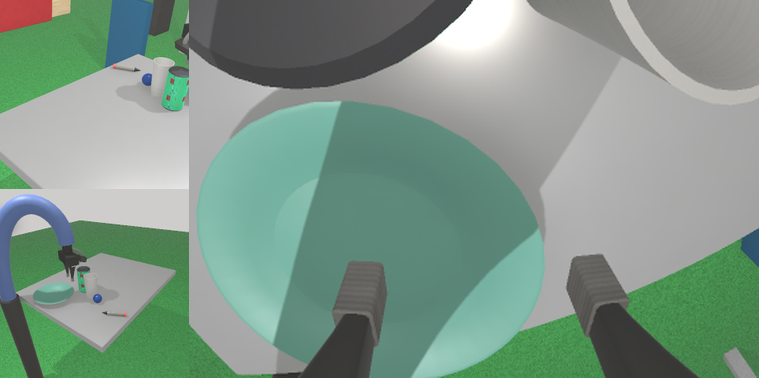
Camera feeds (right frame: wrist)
Along where the gripper points, the separation between its tips and the plate is 99 mm.
I need to move sideways to line up with the plate, and the move is 48 mm left.
